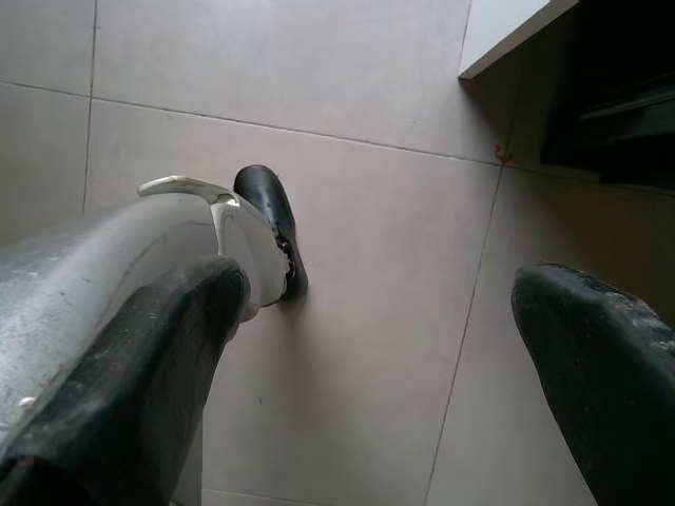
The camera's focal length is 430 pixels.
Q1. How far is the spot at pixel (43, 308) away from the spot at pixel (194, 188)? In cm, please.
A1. It comes to 16.6cm.

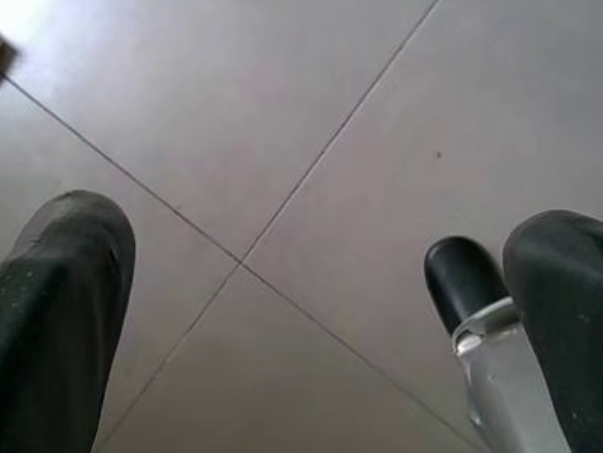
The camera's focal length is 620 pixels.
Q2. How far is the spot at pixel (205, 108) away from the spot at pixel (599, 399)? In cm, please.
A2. It comes to 64.2cm.

